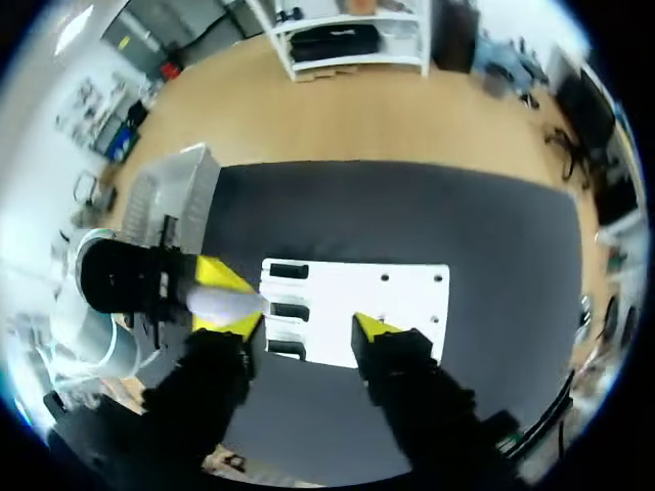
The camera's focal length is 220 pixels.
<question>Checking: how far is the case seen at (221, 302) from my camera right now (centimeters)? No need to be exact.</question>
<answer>13 cm</answer>
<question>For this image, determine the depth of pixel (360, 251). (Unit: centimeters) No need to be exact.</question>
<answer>32 cm</answer>
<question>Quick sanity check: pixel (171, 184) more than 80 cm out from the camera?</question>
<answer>nope</answer>
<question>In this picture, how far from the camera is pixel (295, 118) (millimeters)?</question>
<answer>1428 mm</answer>
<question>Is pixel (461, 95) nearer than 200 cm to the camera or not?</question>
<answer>yep</answer>
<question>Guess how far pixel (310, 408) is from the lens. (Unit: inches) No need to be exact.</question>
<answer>11 in</answer>
